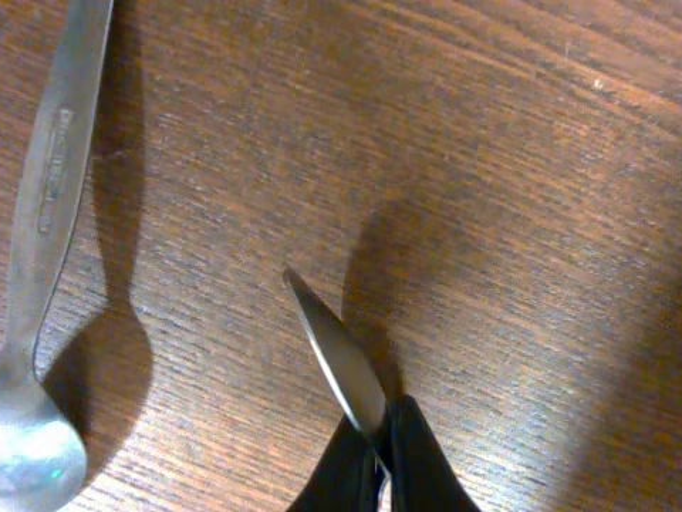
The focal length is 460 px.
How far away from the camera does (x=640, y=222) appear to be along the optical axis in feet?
0.28

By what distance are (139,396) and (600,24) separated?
124mm

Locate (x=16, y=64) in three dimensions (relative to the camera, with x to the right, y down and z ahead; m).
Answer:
(-0.067, -0.040, 0.103)

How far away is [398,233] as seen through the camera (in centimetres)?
9.5

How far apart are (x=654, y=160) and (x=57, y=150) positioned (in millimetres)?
120

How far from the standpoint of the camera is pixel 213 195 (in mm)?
100

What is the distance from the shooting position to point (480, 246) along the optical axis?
0.09 m

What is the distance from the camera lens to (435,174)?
9.2 cm

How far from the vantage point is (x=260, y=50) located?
94mm

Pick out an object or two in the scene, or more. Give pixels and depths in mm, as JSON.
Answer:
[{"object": "spoon", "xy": [39, 286], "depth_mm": 104}, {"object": "metal blade", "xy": [337, 357], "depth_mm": 93}]

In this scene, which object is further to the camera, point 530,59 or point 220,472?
point 220,472

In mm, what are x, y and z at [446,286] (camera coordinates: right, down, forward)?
(22, 6, 94)

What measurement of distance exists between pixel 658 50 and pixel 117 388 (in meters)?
0.13

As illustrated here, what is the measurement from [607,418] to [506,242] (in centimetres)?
4.4

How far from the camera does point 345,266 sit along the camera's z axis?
9.7 cm

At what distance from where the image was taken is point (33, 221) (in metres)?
0.10

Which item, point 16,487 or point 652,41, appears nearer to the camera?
point 652,41
